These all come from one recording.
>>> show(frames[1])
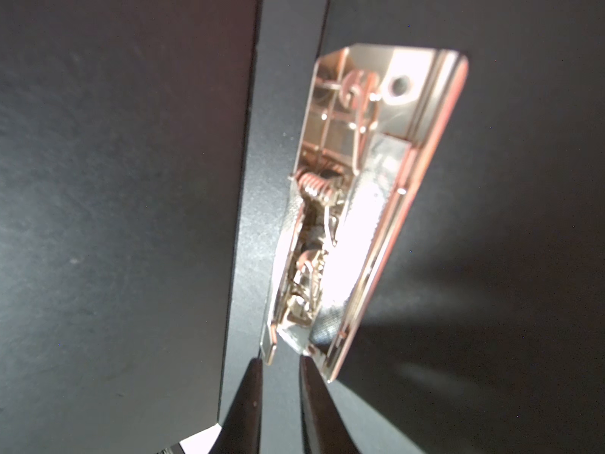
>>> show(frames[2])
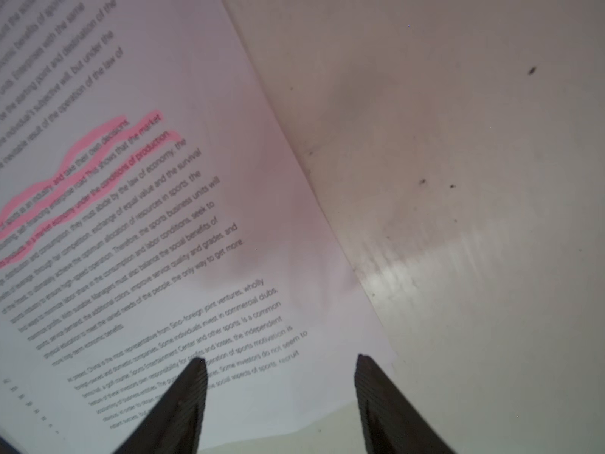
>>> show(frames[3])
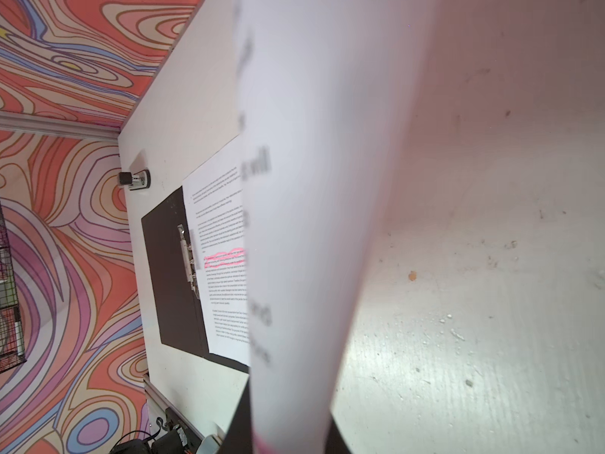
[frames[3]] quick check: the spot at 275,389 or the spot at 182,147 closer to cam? The spot at 275,389
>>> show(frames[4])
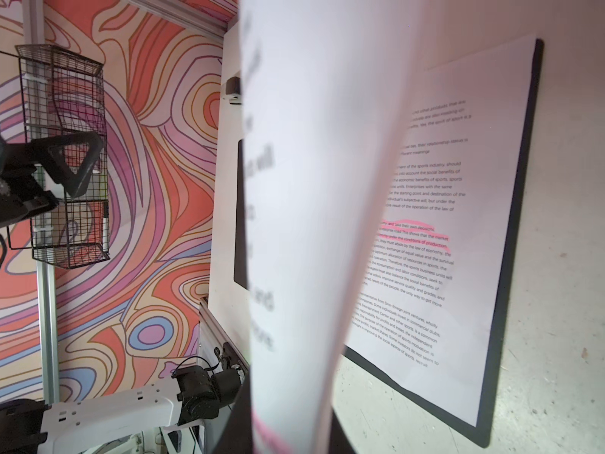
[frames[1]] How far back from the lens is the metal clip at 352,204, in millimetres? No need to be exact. 77 millimeters
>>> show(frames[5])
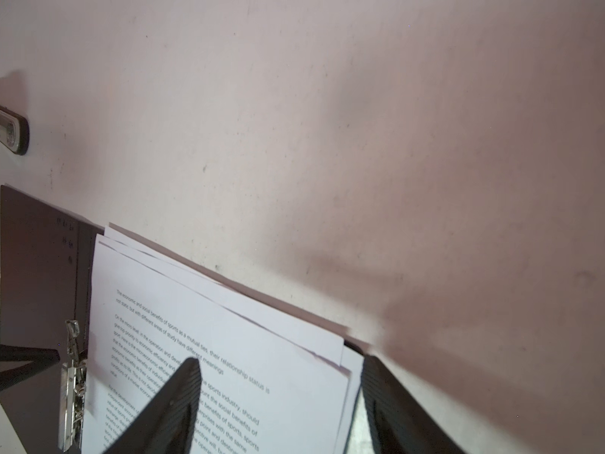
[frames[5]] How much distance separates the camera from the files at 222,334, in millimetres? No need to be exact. 144 millimeters
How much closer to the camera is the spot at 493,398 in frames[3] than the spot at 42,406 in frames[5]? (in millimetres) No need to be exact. 85 millimeters
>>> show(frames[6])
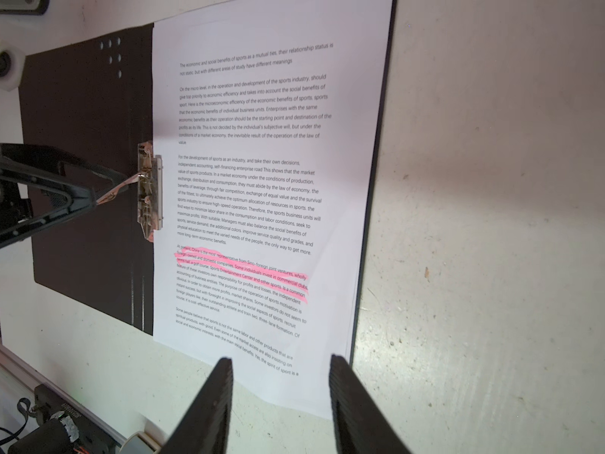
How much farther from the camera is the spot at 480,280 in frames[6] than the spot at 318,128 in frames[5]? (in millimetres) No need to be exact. 56 millimeters
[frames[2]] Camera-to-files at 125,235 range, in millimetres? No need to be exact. 114 millimeters
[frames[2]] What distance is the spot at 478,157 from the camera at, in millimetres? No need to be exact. 106 millimeters
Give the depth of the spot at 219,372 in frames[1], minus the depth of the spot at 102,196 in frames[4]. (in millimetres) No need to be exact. -322 millimeters
